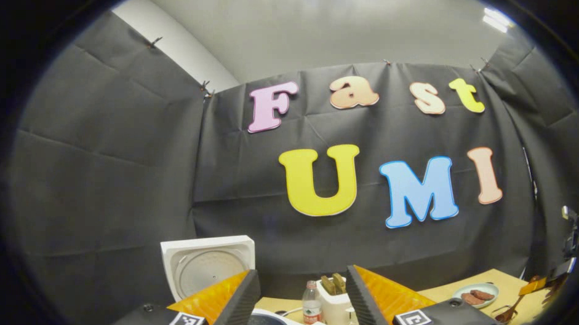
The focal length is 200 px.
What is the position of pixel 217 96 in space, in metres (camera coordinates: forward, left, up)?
(1.296, 0.524, 0.554)

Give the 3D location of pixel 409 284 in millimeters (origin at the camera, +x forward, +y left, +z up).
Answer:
(592, -536, -604)

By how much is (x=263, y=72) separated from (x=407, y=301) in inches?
123.11

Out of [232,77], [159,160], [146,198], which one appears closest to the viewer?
[146,198]

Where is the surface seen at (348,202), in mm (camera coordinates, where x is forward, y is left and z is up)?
(794, -252, -191)

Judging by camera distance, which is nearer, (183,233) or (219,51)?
(183,233)

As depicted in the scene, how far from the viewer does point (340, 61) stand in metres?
2.265

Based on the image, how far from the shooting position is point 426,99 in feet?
2.790

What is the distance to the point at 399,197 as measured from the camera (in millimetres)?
746

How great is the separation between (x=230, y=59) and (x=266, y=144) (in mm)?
2297

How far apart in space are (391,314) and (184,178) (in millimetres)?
1135

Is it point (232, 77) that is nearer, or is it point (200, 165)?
point (200, 165)

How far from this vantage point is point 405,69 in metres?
0.935

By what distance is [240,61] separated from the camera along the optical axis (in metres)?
2.466

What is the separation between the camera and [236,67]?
2.604m

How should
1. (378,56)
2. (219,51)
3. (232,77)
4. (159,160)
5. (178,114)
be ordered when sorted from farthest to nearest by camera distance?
(232,77), (219,51), (378,56), (178,114), (159,160)

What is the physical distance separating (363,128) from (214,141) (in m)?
0.848

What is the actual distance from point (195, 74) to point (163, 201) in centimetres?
185.2

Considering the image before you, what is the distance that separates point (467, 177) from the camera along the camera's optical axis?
2.176 ft

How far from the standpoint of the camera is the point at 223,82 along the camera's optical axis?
2521 mm

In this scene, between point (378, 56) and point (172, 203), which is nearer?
point (172, 203)

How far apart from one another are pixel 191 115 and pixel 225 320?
1.318 metres

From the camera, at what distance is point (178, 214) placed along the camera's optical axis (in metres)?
0.875
